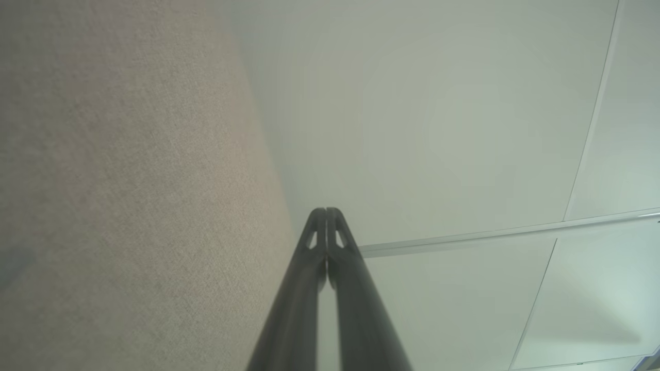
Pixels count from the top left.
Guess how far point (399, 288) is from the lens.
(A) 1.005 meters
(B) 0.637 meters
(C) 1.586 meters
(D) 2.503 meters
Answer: A
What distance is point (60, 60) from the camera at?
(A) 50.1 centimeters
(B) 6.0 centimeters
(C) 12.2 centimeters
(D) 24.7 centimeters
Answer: C
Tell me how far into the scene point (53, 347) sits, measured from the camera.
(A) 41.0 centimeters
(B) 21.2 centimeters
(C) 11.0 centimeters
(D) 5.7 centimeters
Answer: C
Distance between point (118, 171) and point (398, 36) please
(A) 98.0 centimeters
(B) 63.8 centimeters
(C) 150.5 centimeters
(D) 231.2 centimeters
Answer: B
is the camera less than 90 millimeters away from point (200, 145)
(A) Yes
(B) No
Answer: B
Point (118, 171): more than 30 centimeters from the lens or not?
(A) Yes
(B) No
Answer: B
